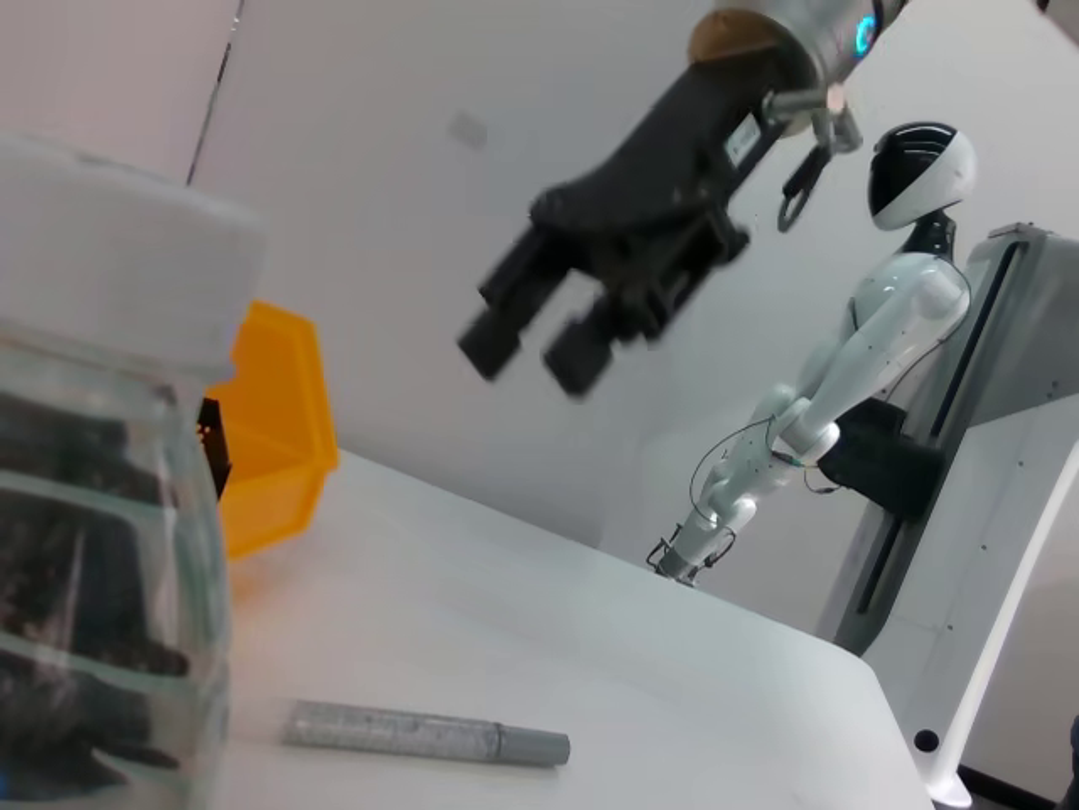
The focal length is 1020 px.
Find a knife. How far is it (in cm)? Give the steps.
Position in the image: (424, 734)
Endpoints: (287, 722), (569, 749)
Span in pixels = √((569 − 287)² + (749 − 722)²) = 283 px
Actual span ≈ 11.2 cm
Distance = focal length × actual span / span in pixels = 1020 × 11.2 / 283 = 40.4 cm
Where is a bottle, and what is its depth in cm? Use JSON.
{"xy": [101, 508], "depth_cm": 11.2}
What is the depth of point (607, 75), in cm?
76.2
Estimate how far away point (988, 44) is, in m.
2.357
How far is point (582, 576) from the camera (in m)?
0.661
